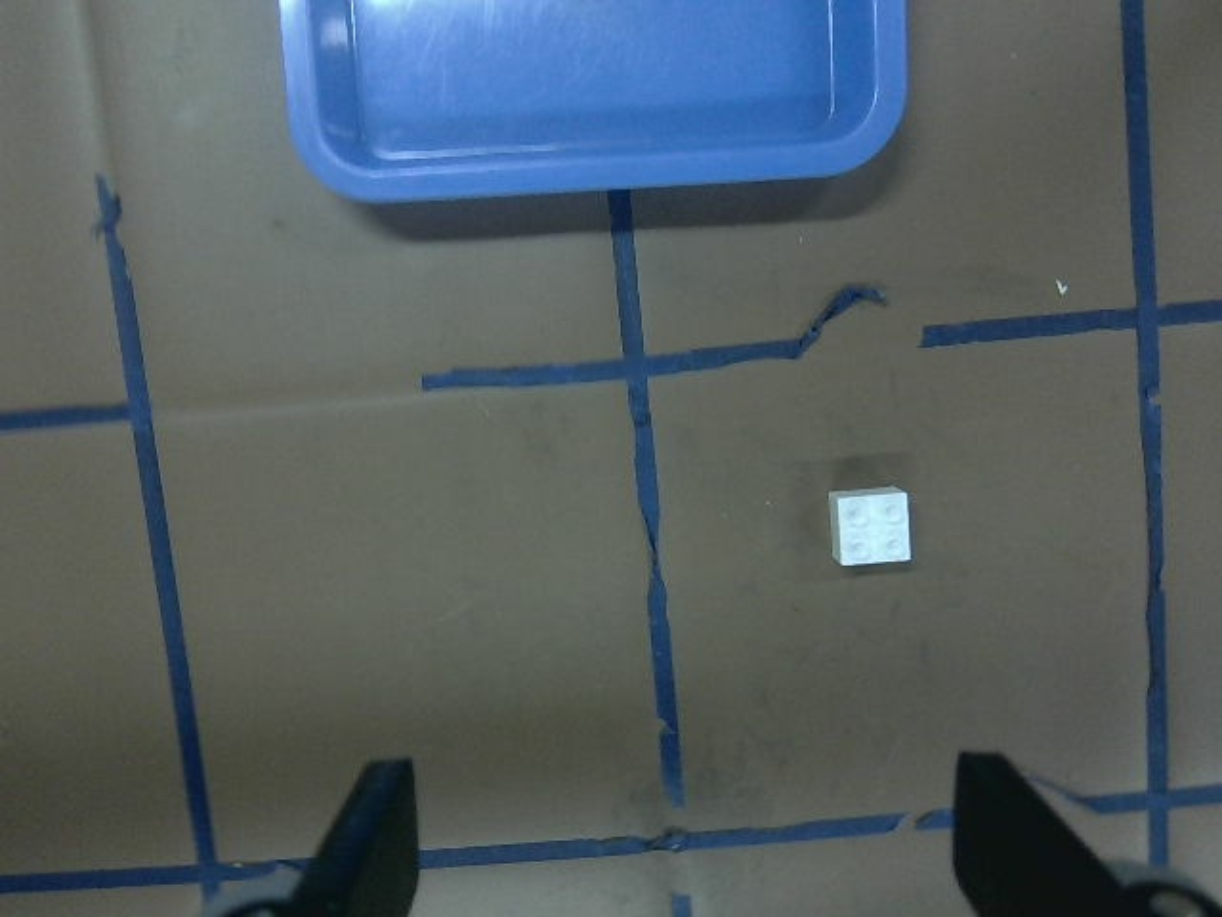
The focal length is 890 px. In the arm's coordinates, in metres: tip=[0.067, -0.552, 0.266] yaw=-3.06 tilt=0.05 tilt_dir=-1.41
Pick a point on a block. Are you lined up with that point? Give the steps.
Block: at (867, 516)
Spot straight below the gripper: (644, 543)
Error right in the picture: about 0.102 m
Error up in the picture: about 0.015 m
Picture right, in the arm's axes = (cos(yaw), sin(yaw)) = (cos(-3.06), sin(-3.06)) = (-0.997, -0.082)
Picture up, in the arm's axes = (-sin(yaw), cos(yaw)) = (0.082, -0.997)
Move = error right * picture right + error up * picture up = 0.102 * (-0.997, -0.082) + 0.015 * (0.082, -0.997) = (-0.100, -0.023) m
Goal = tip + move = (0.067, -0.552) + (-0.100, -0.023) = (-0.033, -0.575) m
Length of the move = sqrt((-0.100)^2 + (-0.023)^2) = 0.103 m
Lined up (within 0.02 m)? 0.103 >= 0.02, so no
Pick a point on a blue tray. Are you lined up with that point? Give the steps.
Blue tray: at (422, 100)
Spot straight below the gripper: (644, 543)
Error right in the picture: about -0.098 m
Error up in the picture: about 0.209 m
Picture right, in the arm's axes = (cos(yaw), sin(yaw)) = (cos(-3.06), sin(-3.06)) = (-0.997, -0.082)
Picture up, in the arm's axes = (-sin(yaw), cos(yaw)) = (0.082, -0.997)
Move = error right * picture right + error up * picture up = -0.098 * (-0.997, -0.082) + 0.209 * (0.082, -0.997) = (0.115, -0.200) m
Goal = tip + move = (0.067, -0.552) + (0.115, -0.200) = (0.182, -0.752) m
Length of the move = sqrt(0.115^2 + (-0.200)^2) = 0.231 m
Lined up (within 0.02 m)? 0.231 >= 0.02, so no
